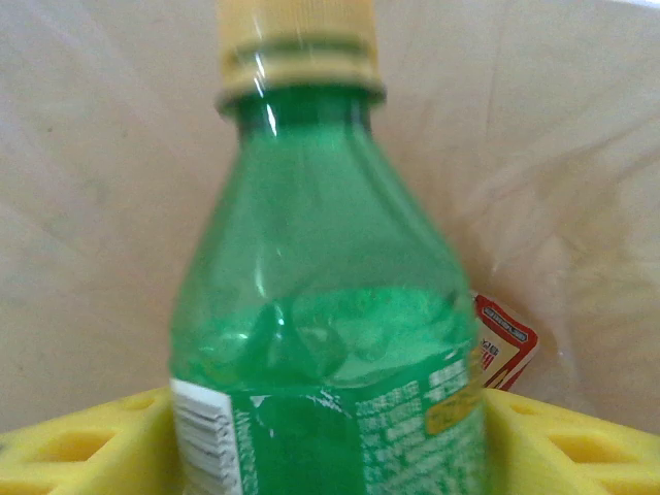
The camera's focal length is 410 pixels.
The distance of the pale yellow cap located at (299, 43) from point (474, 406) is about 0.069 m.
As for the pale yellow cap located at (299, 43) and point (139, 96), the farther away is point (139, 96).
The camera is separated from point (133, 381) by 0.178 m.
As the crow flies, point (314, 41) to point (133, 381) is 0.166 m.
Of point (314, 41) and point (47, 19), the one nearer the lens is point (314, 41).
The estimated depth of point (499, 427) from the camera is 0.076 m.
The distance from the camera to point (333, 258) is 0.065 m.
